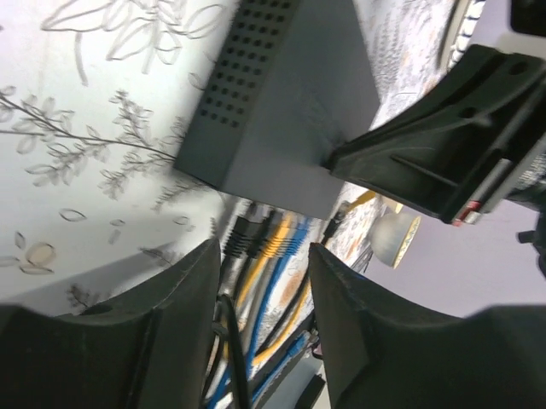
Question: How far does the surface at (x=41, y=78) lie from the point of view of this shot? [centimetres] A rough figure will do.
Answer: 8

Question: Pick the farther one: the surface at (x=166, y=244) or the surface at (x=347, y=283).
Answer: surface at (x=166, y=244)

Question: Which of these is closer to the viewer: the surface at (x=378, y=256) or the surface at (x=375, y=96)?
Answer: surface at (x=375, y=96)

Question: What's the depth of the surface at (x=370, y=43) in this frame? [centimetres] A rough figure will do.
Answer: 26

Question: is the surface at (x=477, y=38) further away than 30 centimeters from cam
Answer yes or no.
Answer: Yes

